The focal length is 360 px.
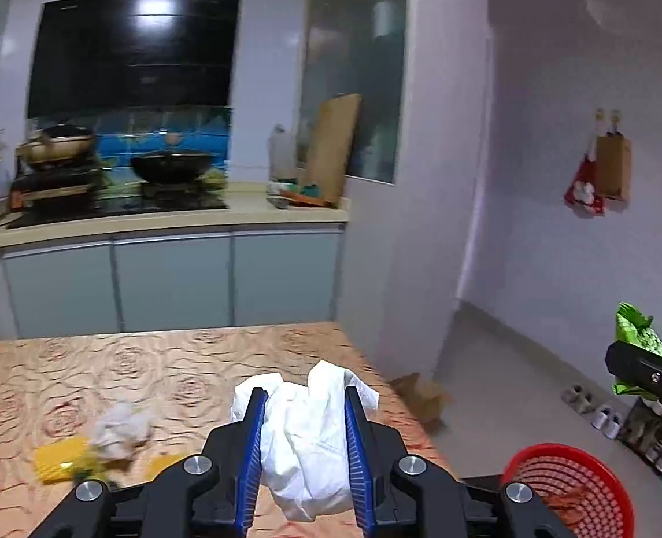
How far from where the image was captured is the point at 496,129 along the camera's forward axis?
2127 mm

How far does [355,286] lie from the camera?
1.190 meters

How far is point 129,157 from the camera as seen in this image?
128.0 cm

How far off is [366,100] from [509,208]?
1.494 meters

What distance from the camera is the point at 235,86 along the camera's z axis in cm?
138.8

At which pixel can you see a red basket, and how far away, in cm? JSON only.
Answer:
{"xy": [573, 501], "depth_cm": 30.6}

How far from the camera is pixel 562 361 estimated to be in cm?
176.8

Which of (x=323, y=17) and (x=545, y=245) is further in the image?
(x=545, y=245)

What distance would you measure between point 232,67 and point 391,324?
1.181 metres

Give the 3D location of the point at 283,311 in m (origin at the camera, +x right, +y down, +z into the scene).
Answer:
(-0.162, 0.145, 1.212)

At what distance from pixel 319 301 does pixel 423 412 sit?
0.533 m

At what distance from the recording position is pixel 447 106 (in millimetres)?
932

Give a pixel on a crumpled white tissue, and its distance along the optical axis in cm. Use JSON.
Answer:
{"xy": [310, 449], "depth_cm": 9.2}

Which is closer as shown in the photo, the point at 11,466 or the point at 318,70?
the point at 11,466

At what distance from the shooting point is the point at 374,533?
56 millimetres

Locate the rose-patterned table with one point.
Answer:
(12,535)

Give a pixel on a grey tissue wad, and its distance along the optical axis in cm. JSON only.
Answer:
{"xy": [125, 434], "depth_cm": 27.1}

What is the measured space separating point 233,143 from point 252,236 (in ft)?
2.097

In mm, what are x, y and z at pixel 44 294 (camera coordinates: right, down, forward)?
(-836, 47, 799)

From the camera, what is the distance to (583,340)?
5.453 feet
